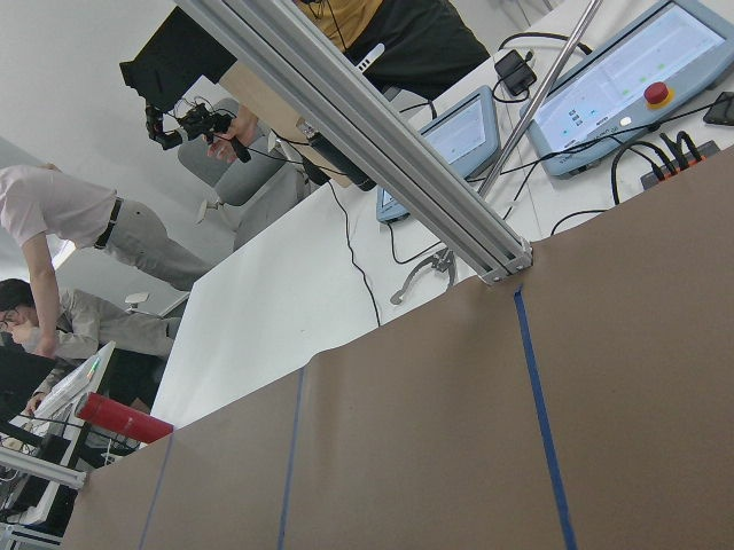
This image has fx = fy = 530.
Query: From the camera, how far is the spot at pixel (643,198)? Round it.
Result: 58 cm
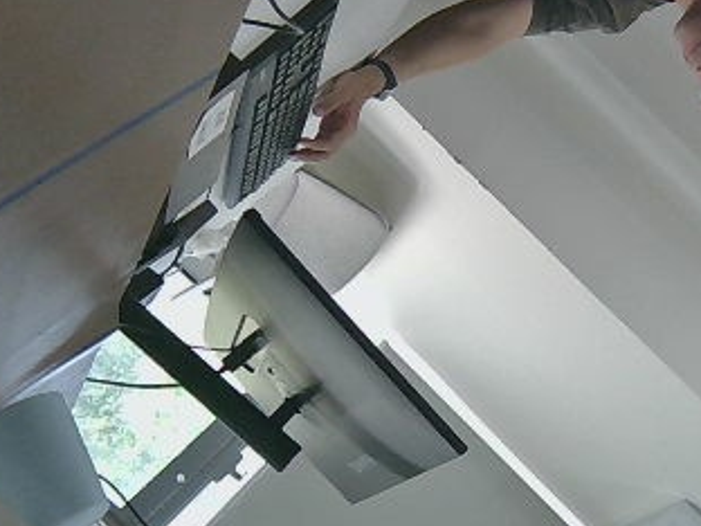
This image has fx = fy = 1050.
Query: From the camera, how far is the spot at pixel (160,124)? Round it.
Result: 75 cm
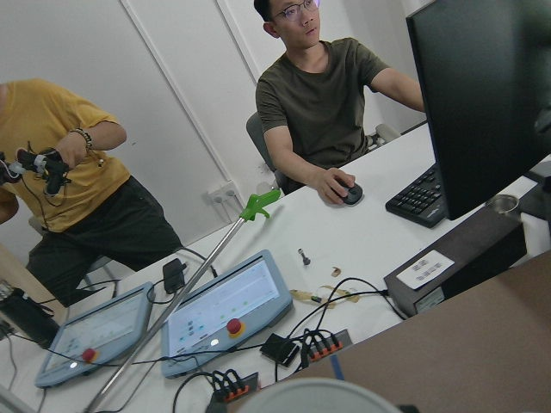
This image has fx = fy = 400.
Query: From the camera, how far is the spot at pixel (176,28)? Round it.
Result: 205 cm
